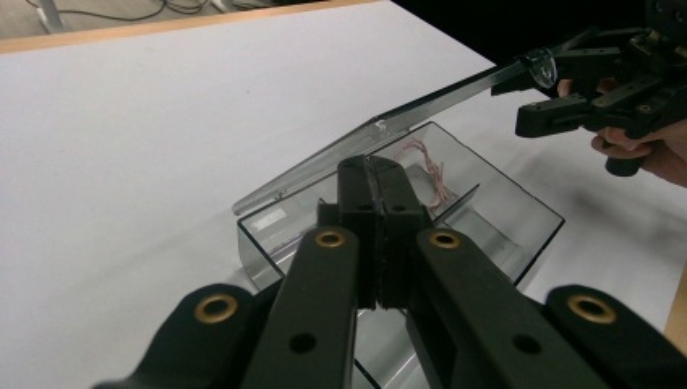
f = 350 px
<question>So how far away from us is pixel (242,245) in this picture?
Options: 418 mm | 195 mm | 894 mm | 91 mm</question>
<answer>195 mm</answer>
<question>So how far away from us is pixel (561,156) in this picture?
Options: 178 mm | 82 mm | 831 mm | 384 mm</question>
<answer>384 mm</answer>
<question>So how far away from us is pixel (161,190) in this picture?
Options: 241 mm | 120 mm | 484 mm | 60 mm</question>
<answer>241 mm</answer>
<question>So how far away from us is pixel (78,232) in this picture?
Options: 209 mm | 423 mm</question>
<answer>209 mm</answer>
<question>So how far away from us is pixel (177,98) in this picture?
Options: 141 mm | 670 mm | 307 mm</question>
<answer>307 mm</answer>
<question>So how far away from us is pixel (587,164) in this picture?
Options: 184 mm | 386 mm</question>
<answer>386 mm</answer>
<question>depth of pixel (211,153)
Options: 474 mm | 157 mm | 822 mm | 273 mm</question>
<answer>273 mm</answer>
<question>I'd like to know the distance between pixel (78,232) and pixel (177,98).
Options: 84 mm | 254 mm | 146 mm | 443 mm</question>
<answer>146 mm</answer>
